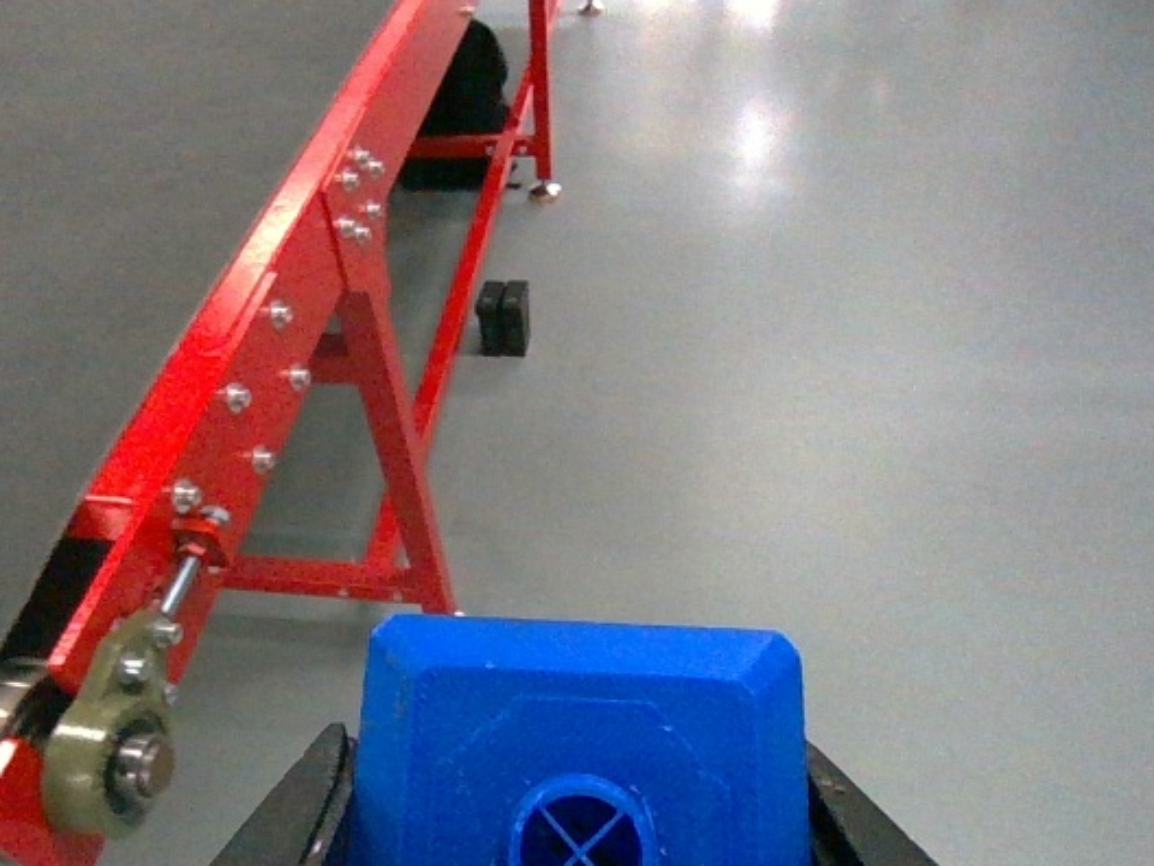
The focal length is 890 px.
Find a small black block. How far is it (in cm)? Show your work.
Location: (510, 318)
Opposite edges: (502, 281), (502, 355)
Span in the image = 355 - 281 = 74 px
Actual span ≈ 15.1 cm
Depth = focal length · actual span / span in the image = 890 · 15.1 / 74 = 181.6 cm
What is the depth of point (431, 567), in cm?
123.0
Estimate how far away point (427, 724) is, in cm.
8.2
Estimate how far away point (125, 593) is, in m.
0.448
